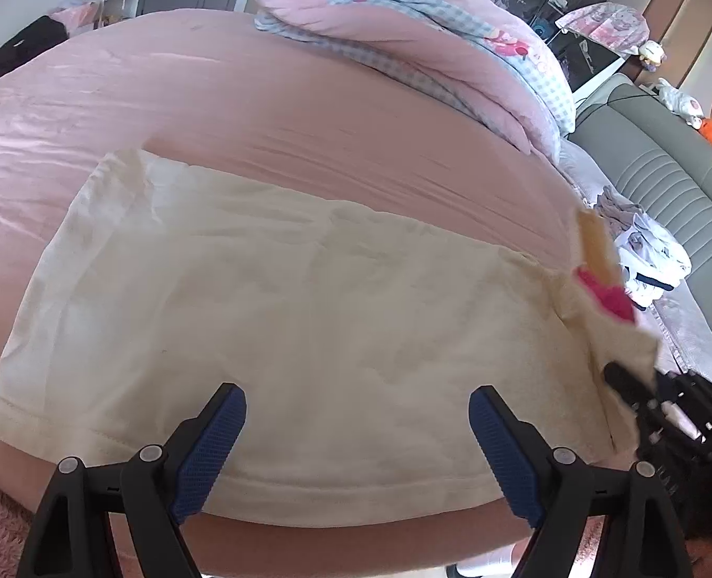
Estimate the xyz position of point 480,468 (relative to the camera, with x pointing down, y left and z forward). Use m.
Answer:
(0.102, -0.071, 0.155)

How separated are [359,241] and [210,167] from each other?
14.0 cm

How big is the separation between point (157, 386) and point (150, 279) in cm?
6.6

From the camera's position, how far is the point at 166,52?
0.39 metres

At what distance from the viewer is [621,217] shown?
37.1cm

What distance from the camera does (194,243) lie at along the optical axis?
0.600 feet

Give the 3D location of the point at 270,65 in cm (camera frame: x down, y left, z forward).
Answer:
(-39.4, 15.1, 45.8)

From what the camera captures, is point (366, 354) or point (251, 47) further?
point (251, 47)

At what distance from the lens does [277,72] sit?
443 mm

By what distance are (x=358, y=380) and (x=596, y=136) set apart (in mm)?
1625

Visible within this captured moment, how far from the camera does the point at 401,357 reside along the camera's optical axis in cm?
18.3

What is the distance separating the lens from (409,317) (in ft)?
0.67

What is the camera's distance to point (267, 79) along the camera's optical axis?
1.340ft

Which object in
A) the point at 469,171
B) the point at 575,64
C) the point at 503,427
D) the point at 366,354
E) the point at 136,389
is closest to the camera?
the point at 503,427

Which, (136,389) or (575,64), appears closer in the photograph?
(136,389)

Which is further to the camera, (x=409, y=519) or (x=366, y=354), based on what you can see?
(x=366, y=354)

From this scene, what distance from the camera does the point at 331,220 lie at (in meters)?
0.24

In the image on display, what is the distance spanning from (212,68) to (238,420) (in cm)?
51.4

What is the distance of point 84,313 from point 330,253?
160 millimetres

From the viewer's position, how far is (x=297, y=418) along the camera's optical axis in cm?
14.1

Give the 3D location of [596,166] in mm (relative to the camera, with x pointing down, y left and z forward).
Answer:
(-518, -997, 1004)

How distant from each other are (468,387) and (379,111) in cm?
45.0

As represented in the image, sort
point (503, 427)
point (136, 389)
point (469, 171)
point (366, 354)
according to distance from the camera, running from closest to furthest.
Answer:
point (503, 427) < point (136, 389) < point (366, 354) < point (469, 171)
